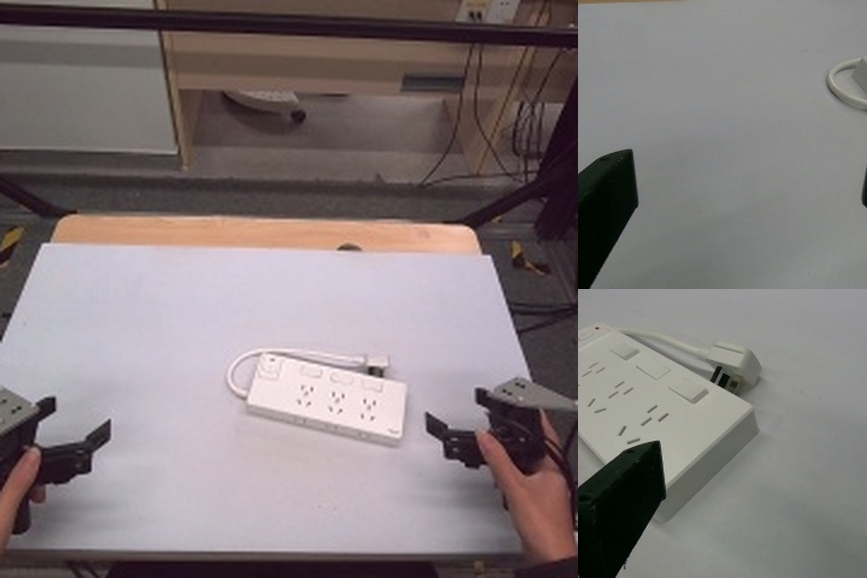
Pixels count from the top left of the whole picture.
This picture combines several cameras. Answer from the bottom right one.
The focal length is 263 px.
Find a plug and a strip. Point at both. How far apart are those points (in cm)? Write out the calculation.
Plug: at (736, 361), depth ~ 18.5 cm
Strip: at (638, 402), depth ~ 18.0 cm
Offset in the image plane ~ 7.3 cm
Depth offset = 18.5 - 18.0 = 0.5 cm
Total distance = sqrt(offset in the image plane**2 + depth offset**2) = sqrt(7.3**2 + 0.5**2) = 7.3 cm
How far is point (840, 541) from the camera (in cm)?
13.3
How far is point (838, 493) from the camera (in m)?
0.15
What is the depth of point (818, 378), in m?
0.21
